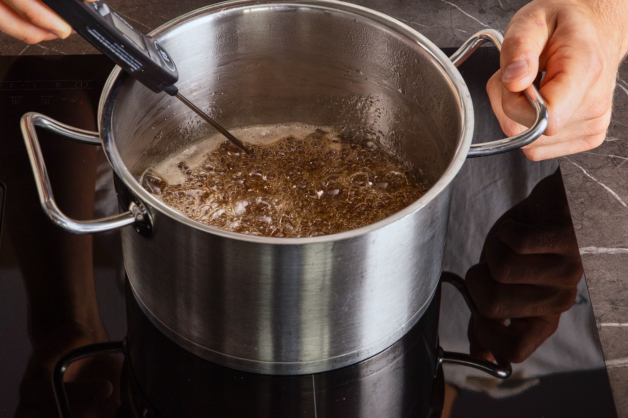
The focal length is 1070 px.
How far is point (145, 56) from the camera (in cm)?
69.3
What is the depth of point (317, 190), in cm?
81.2
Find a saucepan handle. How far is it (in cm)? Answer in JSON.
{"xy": [46, 190], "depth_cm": 64.2}
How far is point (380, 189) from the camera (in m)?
0.82
